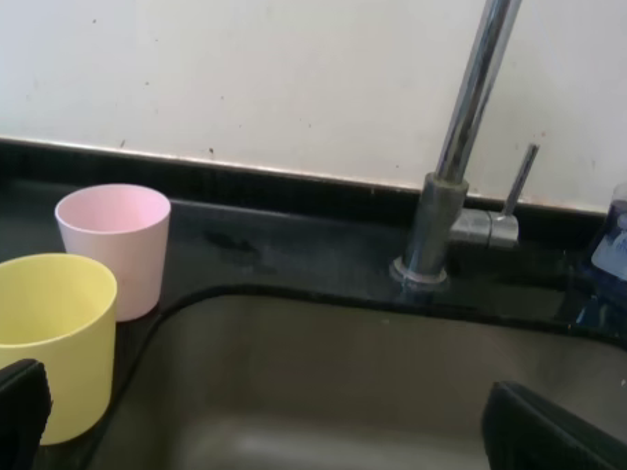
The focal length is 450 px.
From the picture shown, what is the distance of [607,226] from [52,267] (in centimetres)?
48.9

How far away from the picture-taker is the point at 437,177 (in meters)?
0.401

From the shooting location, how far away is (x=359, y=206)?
49.9 centimetres

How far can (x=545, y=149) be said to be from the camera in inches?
19.51

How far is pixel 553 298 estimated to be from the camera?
438mm

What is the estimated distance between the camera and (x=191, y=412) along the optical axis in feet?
1.365

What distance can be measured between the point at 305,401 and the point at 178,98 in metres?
0.338

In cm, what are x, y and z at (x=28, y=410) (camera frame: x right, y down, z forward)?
(-5.6, 3.5, 8.3)

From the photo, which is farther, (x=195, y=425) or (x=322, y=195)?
(x=322, y=195)

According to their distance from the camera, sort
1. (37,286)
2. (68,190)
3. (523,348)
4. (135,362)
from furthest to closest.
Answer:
(68,190) → (523,348) → (135,362) → (37,286)

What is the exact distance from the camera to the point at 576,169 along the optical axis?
0.506m

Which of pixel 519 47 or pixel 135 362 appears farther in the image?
pixel 519 47

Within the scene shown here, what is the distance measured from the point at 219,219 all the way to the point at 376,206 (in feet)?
0.558

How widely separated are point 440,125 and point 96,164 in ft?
1.214

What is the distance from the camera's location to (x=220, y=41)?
0.439 metres

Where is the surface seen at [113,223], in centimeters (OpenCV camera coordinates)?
(-14.9, -0.9, 32.2)

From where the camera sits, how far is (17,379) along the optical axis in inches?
3.18

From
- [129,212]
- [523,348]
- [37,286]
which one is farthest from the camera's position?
[523,348]

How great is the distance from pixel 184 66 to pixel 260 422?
1.216 ft

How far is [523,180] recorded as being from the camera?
0.424m

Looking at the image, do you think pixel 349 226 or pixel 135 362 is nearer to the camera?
pixel 135 362

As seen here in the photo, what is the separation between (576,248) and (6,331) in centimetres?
54.7

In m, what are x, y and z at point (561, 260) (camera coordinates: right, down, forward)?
(0.261, 0.027, 0.505)
